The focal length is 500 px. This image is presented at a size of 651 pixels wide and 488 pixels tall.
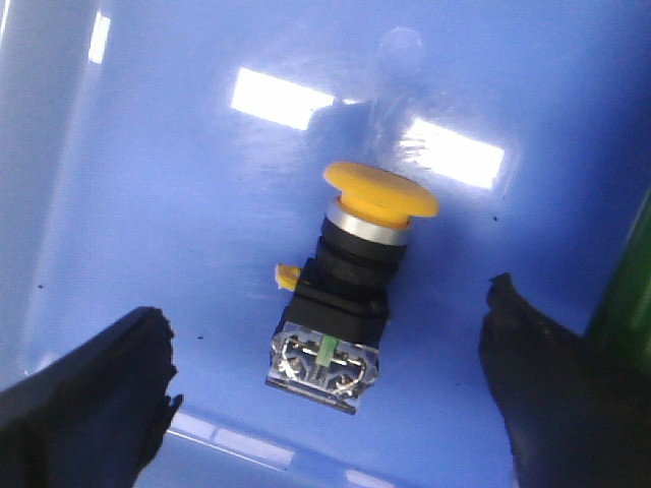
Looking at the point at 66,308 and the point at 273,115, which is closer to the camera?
the point at 273,115

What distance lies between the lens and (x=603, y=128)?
0.170 m

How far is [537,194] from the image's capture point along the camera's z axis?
17.7 centimetres

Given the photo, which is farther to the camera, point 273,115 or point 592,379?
point 273,115

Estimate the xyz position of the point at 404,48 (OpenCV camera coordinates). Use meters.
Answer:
(0.027, -0.060, 0.173)

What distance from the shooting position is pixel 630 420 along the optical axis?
6.6 cm

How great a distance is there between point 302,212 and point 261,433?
0.093m

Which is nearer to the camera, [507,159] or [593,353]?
[593,353]

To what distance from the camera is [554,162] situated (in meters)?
0.174

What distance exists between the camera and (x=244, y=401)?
203 millimetres

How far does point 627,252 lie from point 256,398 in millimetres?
143

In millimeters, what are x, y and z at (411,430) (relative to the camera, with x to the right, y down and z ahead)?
(34, 83, 199)

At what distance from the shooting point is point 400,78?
6.87 inches

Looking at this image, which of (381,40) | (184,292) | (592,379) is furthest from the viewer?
(184,292)

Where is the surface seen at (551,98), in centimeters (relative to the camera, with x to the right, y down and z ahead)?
(7.6, -4.2, 17.0)

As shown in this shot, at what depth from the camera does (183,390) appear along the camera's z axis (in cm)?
20.4

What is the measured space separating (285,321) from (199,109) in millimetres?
83

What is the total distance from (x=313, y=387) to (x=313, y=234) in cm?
5.5

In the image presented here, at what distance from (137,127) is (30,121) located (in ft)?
0.113

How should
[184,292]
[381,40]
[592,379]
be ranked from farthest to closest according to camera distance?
[184,292]
[381,40]
[592,379]

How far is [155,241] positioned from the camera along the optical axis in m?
0.193

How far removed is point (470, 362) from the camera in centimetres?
19.1

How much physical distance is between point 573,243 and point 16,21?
19.9 cm
